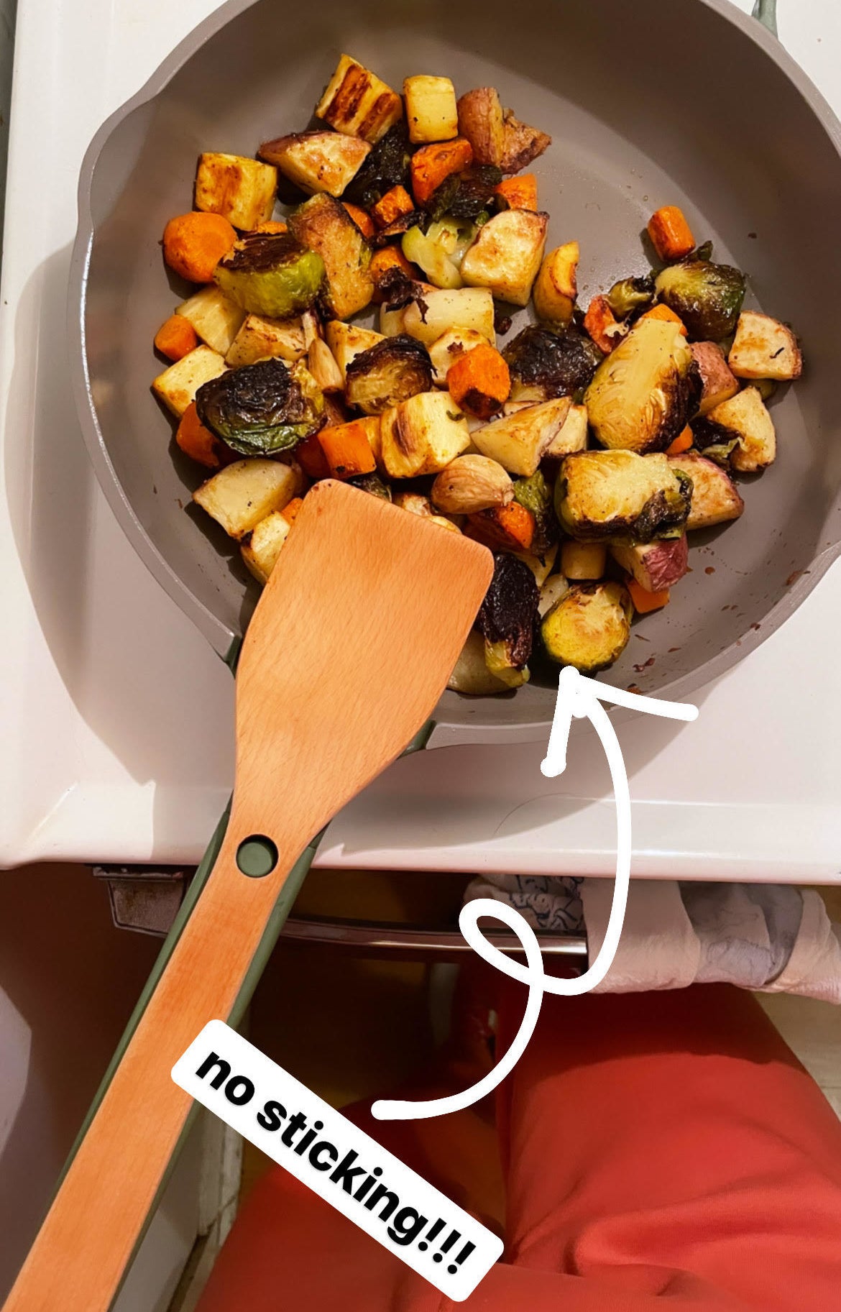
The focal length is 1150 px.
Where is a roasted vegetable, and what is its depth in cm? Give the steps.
Location: (645, 390)
Edge pixels: (614, 449), (673, 324)
Apparent size = sqrt((673 - 614)^2 + (449 - 324)^2) = 138 px
Actual size ≈ 4.3 cm
Depth = focal length * actual size / apparent size = 1150 * 4.3 / 138 = 35.8 cm
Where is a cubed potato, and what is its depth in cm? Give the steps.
Location: (336, 252)
Edge pixels: (313, 195), (361, 308)
Apparent size = sqrt((361 - 313)^2 + (308 - 195)^2) = 123 px
Actual size ≈ 4.0 cm
Depth = focal length * actual size / apparent size = 1150 * 4.0 / 123 = 37.4 cm
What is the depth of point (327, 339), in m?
0.38
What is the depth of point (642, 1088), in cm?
49.5
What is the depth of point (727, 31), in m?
0.36
